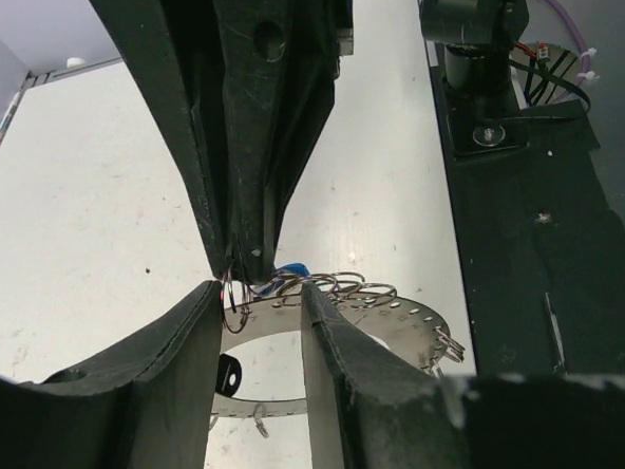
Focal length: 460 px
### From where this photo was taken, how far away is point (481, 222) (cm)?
I'd estimate 44.0 centimeters.

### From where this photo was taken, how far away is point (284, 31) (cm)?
I'd estimate 11.1 centimeters.

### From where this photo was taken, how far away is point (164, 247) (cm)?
I'd estimate 53.1 centimeters.

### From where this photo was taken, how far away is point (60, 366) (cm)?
I'd estimate 48.6 centimeters.

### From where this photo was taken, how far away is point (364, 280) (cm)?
I'd estimate 44.3 centimeters.

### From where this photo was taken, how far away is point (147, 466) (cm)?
I'd estimate 6.5 centimeters.

